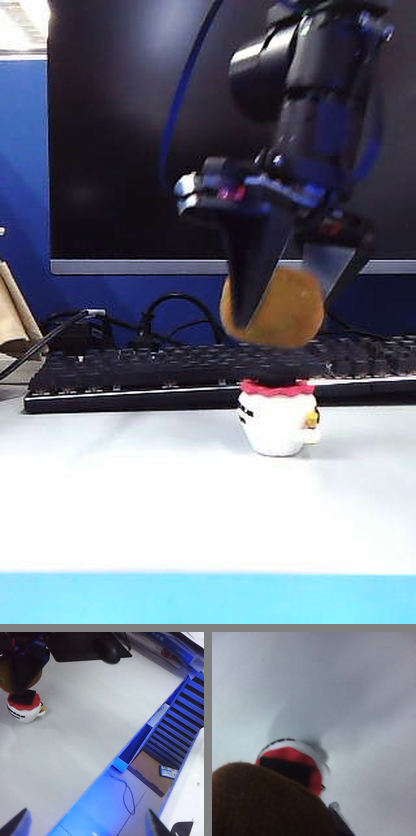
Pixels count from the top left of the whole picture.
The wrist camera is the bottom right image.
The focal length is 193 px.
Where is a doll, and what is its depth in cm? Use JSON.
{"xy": [291, 766], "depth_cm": 12.8}
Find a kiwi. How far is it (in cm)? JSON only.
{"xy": [255, 806], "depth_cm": 6.9}
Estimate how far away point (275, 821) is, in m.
0.069
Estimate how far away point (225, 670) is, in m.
0.172
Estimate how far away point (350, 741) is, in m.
0.172
